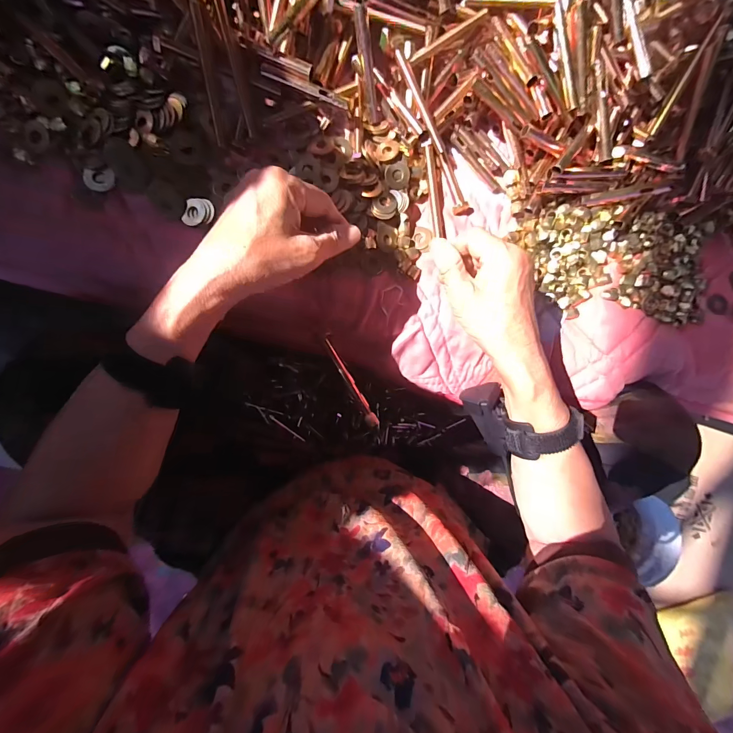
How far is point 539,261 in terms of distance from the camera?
370mm

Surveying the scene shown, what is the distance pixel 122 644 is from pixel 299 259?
25.2cm

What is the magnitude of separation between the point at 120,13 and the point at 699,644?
186.5cm

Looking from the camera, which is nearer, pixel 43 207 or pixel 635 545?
pixel 43 207

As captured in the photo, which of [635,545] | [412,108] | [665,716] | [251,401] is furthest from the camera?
[635,545]

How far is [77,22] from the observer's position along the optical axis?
0.907 feet

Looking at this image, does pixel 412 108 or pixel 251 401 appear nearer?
pixel 412 108

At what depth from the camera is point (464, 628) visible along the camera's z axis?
0.761 ft

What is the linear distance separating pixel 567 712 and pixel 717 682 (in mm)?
1573

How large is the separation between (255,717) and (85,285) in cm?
35.5

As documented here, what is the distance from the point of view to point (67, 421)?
0.698ft

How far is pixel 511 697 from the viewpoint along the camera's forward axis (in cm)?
19.2

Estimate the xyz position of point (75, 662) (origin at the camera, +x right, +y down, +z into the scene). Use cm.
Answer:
(-14.3, 14.6, 16.4)

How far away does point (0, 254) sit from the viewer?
11.61 inches

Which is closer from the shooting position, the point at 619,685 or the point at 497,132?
the point at 619,685

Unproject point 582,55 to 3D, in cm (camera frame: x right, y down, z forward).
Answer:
(19.9, -28.7, 30.8)

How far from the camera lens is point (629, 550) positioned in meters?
0.848

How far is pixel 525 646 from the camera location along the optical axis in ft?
0.685

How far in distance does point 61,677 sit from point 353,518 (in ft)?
0.721

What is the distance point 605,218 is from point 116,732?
541mm

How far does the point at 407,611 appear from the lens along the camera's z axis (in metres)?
0.242

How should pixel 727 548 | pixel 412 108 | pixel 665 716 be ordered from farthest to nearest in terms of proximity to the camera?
pixel 727 548, pixel 412 108, pixel 665 716

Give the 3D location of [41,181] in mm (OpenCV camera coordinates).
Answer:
(-274, -156, 281)
